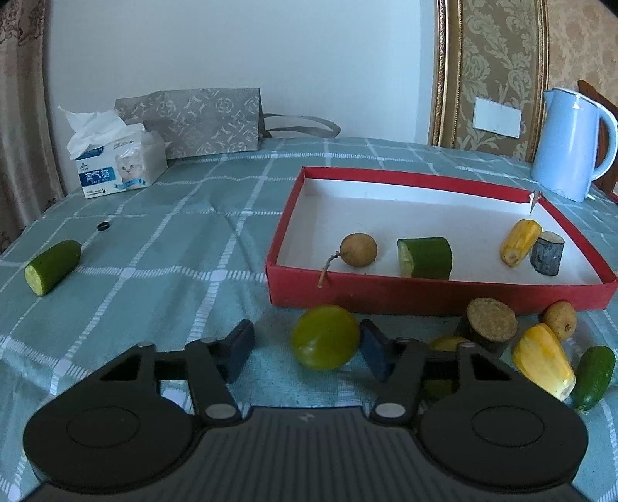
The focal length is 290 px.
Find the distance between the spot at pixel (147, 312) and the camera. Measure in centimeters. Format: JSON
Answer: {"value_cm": 17.8}
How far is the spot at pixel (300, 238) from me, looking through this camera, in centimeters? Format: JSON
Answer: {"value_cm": 24.9}
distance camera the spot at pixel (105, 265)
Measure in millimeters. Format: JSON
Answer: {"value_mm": 224}
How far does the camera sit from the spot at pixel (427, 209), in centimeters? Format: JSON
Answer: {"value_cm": 30.3}
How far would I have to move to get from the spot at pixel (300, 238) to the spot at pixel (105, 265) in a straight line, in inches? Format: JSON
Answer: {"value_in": 7.3}
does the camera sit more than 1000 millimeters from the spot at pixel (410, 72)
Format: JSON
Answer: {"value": false}
